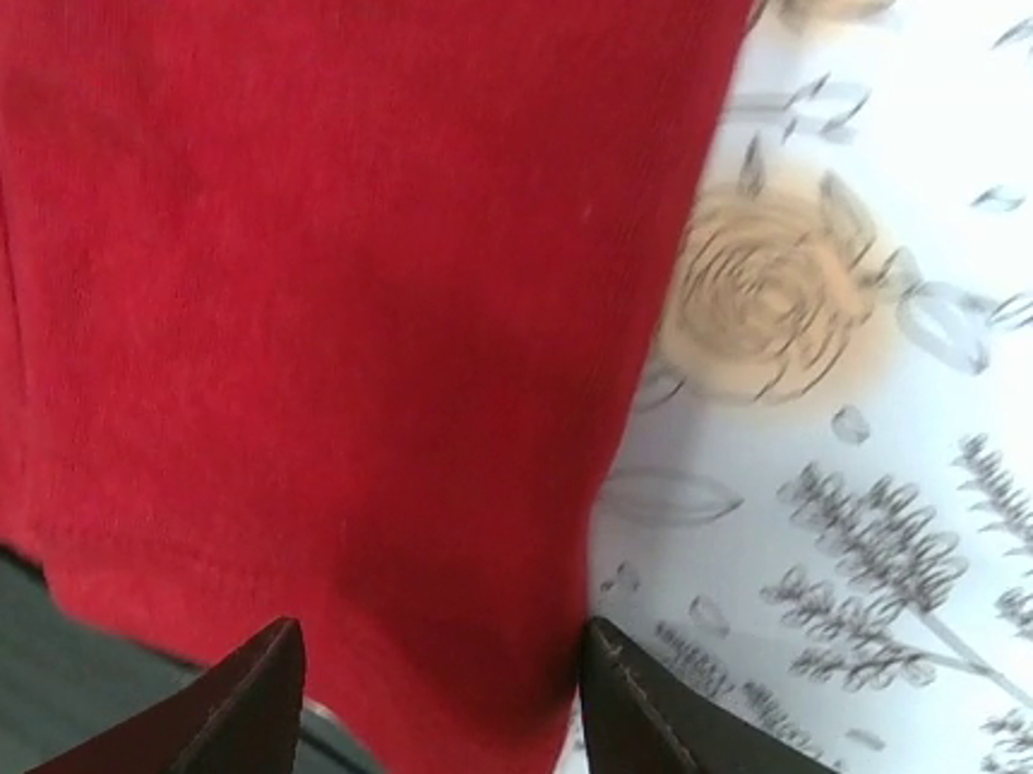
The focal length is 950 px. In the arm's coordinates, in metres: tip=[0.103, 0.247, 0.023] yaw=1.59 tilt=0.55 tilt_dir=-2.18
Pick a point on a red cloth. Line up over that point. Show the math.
Red cloth: pixel (224, 268)
Where the gripper would land: (443, 635)
Offset right in the image: about -0.034 m
Offset up in the image: about 0.055 m
Image right, in the arm's axes = (cos(yaw), sin(yaw)) = (cos(1.59), sin(1.59)) = (-0.019, 1.000)
Image up, in the arm's axes = (-sin(yaw), cos(yaw)) = (-1.000, -0.019)
Move = offset right * image right + offset up * image up = -0.034 * (-0.019, 1.000) + 0.055 * (-1.000, -0.019) = (-0.054, -0.035) m
Target = tip + move = (0.103, 0.247) + (-0.054, -0.035) = (0.049, 0.212) m
Length of the move = sqrt((-0.054)^2 + (-0.035)^2) = 0.064 m
Already lined up (within 0.02 m)? 0.064 >= 0.02, so no
